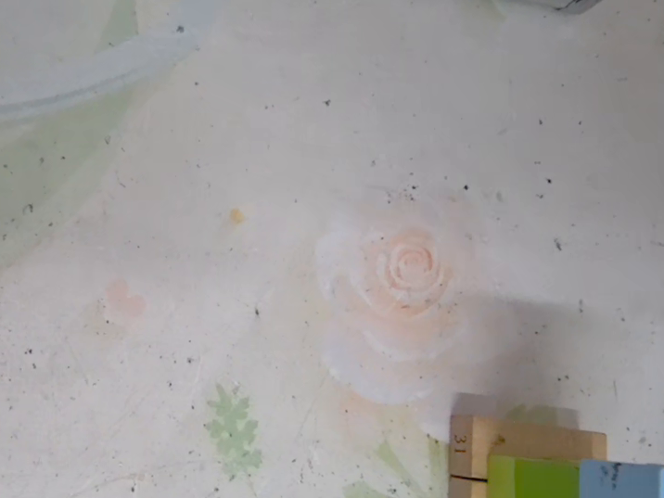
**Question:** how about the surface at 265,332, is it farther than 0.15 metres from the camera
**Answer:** Yes.

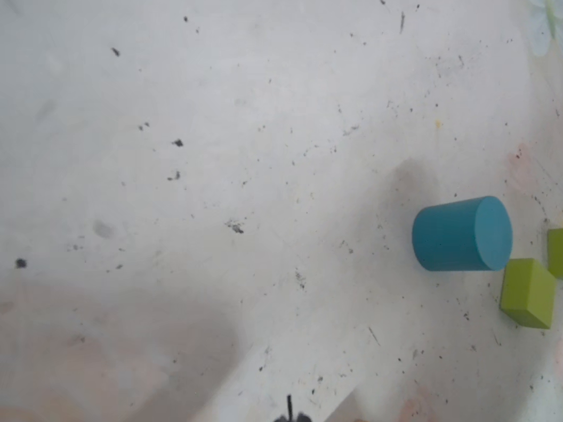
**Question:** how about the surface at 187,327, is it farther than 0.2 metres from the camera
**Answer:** No.

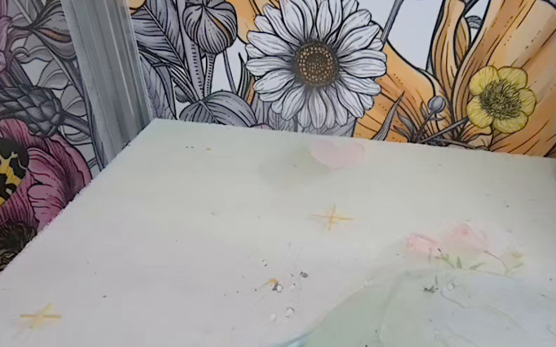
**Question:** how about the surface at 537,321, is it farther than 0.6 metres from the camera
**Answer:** No.

